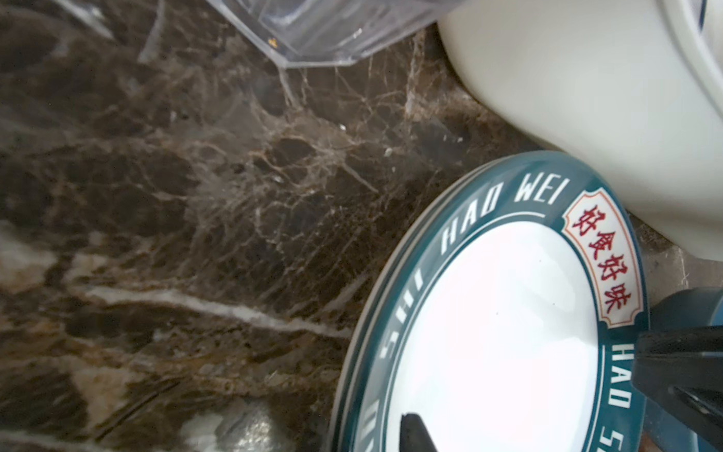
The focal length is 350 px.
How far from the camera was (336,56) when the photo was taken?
0.113 metres

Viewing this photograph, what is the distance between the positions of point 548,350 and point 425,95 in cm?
13.0

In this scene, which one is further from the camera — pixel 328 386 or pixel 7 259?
pixel 328 386

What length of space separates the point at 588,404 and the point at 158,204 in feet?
0.750

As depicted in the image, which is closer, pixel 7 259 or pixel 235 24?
pixel 7 259

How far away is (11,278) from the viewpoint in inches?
3.10

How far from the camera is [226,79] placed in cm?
10.3

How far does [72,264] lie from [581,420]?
0.776ft

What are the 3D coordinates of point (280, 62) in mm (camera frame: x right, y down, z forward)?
(-24, -46, 108)

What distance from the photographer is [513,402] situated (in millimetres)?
157

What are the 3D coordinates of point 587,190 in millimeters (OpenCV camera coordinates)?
(103, -15, 157)

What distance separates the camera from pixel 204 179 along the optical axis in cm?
10.0

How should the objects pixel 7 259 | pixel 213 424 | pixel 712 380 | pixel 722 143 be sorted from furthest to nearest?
pixel 712 380, pixel 722 143, pixel 213 424, pixel 7 259

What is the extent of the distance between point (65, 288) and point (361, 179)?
89 mm

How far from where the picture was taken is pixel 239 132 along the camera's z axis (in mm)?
105

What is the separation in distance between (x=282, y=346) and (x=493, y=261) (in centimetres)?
9.0

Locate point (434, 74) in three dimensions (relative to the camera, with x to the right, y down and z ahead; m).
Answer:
(0.030, -0.058, 0.145)

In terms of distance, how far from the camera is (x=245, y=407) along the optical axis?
106 mm

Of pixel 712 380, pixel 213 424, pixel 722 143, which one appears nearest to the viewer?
pixel 213 424

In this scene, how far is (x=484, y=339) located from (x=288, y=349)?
0.083m

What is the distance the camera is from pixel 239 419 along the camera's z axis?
105mm

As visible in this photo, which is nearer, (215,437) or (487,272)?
(215,437)

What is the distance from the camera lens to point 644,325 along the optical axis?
0.191 meters
